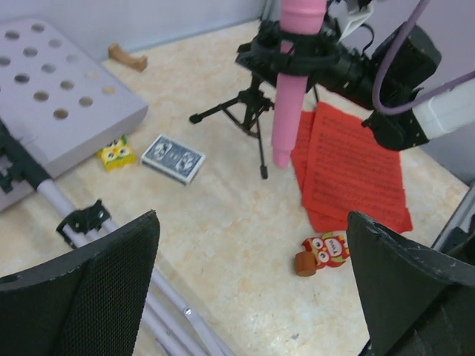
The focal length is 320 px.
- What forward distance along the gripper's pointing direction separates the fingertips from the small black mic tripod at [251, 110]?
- Roughly 12.3 inches.
